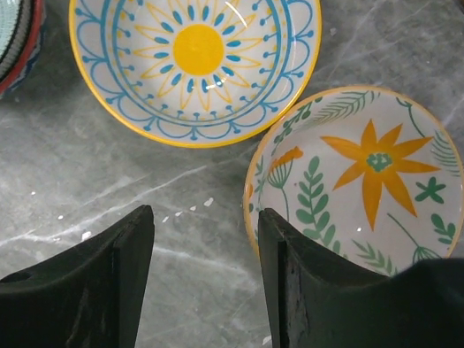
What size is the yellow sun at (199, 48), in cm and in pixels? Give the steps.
True size ≈ 3.1 cm
Edge pixels: (180, 68), (215, 32)
Size in the image = √((215 − 180)² + (68 − 32)²) = 50 px
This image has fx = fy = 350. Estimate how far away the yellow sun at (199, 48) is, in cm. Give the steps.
Depth = focal length × true size / size in the image = 350 × 3.1 / 50 = 21.7 cm
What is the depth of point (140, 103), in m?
0.19
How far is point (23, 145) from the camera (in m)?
0.22
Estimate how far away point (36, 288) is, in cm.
6.2
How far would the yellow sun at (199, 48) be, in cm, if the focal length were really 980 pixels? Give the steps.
Depth = focal length × true size / size in the image = 980 × 3.1 / 50 = 60.8 cm
